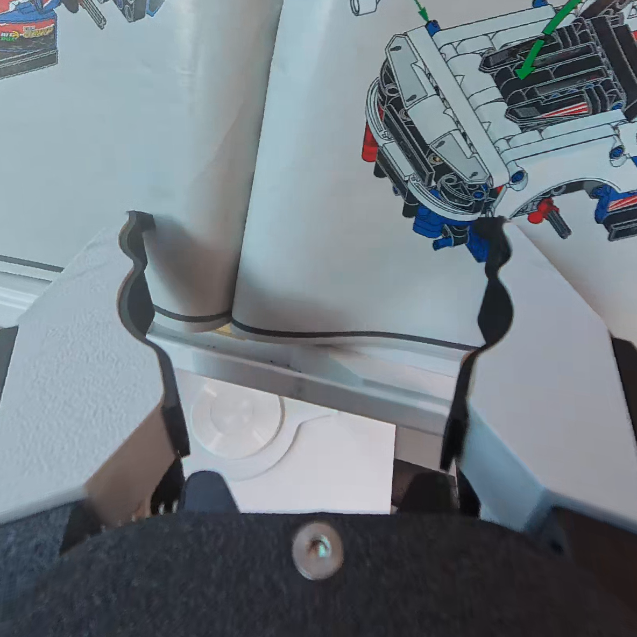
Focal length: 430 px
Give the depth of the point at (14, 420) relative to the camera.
7.2 centimetres

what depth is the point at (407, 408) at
15.9 centimetres

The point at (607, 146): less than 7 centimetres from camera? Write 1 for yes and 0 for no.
0

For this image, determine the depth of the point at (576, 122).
12.0 centimetres

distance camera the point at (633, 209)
13.0 centimetres

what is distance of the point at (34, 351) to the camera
8.2 centimetres

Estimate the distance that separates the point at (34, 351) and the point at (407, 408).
11.6 centimetres

